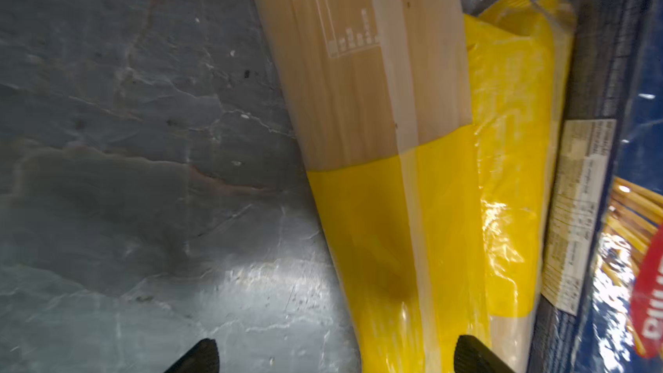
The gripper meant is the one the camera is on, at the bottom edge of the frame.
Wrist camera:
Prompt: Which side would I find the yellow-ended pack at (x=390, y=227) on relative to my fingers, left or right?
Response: right

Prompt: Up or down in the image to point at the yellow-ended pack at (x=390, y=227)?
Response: up

